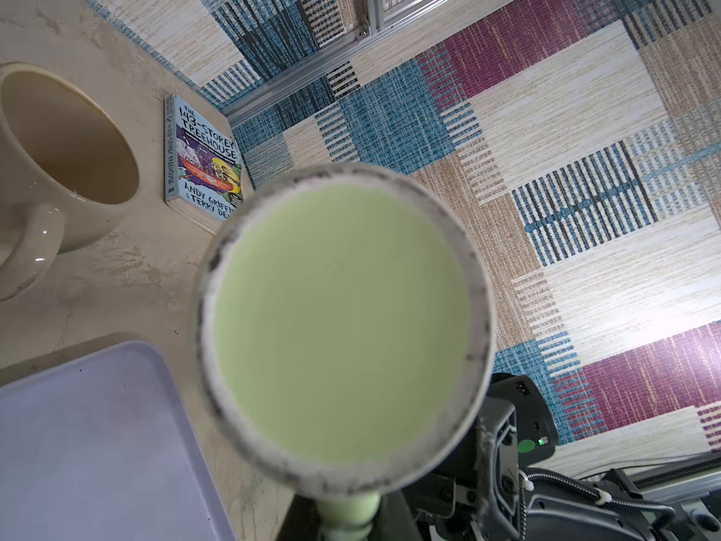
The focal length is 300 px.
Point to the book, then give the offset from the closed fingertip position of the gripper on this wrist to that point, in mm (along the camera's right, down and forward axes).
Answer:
(204, 159), offset (-235, -207, 354)

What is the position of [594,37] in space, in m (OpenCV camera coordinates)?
(0.457, -0.428, 0.601)

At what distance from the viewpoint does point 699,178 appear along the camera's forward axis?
1.921 feet

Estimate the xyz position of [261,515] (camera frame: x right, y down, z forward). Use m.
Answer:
(-0.111, 0.254, 0.339)

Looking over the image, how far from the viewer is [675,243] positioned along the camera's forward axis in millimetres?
598

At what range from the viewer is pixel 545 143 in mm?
621

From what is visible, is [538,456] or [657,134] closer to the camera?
[538,456]

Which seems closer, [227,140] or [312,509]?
[312,509]

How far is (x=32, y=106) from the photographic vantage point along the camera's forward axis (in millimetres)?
180

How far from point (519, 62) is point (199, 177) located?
0.652 m

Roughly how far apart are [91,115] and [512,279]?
680mm

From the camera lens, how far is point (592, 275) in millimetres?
623

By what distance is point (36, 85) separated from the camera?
17.2cm

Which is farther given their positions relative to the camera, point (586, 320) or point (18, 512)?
point (586, 320)

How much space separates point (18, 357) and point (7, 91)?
0.151 metres

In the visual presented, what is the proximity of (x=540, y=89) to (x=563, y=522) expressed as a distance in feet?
2.203

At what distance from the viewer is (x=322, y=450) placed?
0.056m

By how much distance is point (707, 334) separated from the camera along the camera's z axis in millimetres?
605
